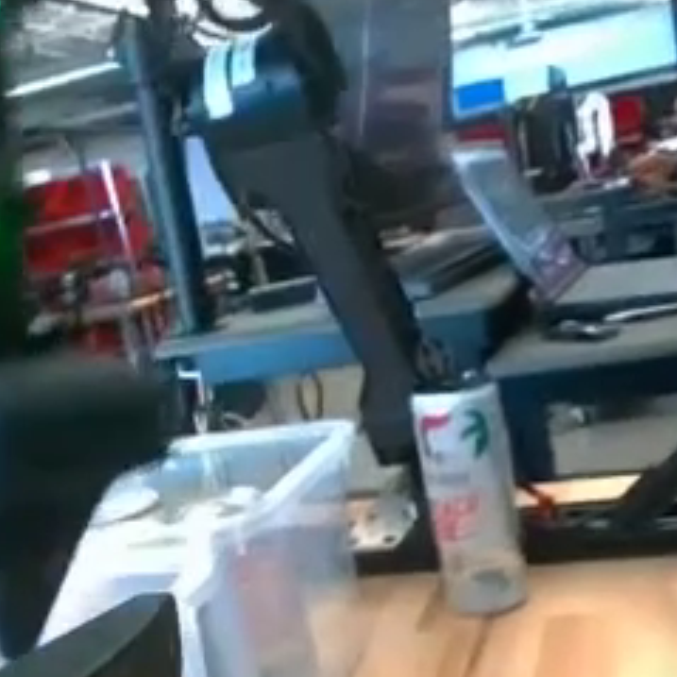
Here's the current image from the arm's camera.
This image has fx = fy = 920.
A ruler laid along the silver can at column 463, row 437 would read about 151 mm.
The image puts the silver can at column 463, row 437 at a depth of 585 mm.
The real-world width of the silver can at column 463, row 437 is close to 58 mm.
